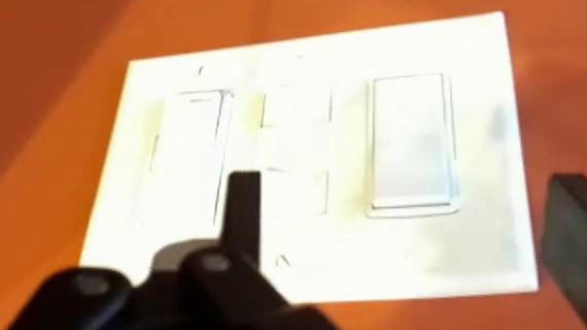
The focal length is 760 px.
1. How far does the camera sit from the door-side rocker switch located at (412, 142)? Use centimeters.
27.9 cm.
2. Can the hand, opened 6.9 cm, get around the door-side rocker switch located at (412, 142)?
Yes.
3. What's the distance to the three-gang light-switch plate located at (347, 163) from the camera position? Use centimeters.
28.1 cm.
